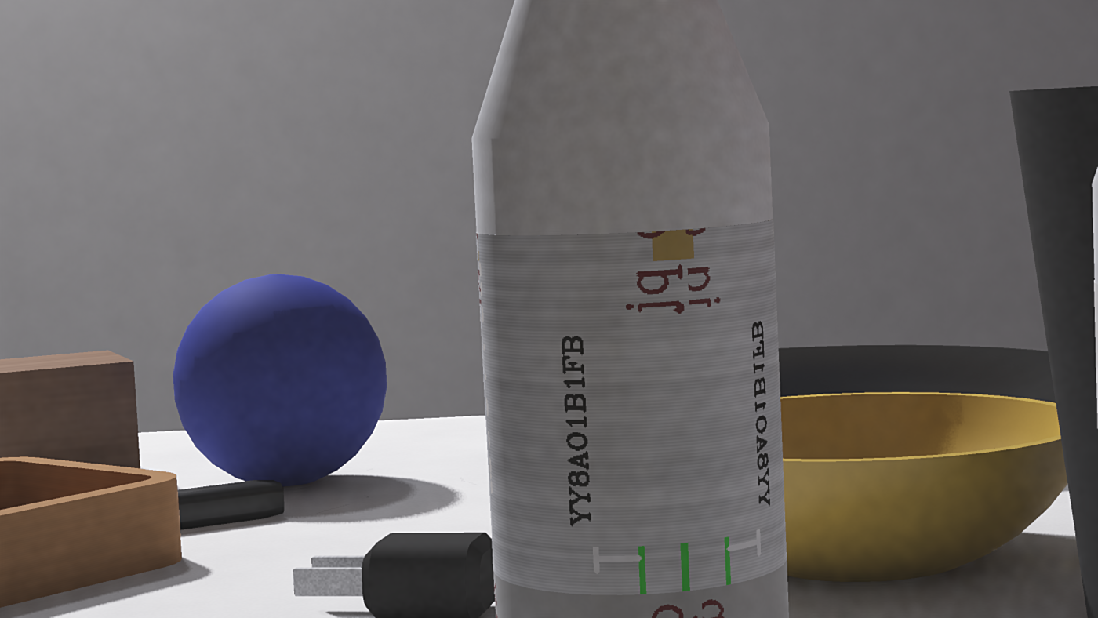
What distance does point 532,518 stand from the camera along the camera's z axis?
1.100 feet

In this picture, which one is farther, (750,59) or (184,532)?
(750,59)

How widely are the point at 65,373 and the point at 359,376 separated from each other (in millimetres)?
107

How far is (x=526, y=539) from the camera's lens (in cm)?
33.7

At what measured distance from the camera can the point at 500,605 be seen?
347mm

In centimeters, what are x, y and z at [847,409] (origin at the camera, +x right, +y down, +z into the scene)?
(8.0, 2.7, 56.4)

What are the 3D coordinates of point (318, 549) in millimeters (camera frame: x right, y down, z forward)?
(-62, 64, 562)

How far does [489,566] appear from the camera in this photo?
0.475 metres

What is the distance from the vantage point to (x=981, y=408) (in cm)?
54.8

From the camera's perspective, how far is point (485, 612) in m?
0.480

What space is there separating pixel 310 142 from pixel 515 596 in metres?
3.115

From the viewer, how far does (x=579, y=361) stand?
1.074ft

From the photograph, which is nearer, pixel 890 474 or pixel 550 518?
pixel 550 518

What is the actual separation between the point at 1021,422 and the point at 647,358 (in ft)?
0.775

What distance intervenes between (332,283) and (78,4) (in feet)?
1.961

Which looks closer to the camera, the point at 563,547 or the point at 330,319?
the point at 563,547

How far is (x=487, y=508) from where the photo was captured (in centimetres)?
60.9
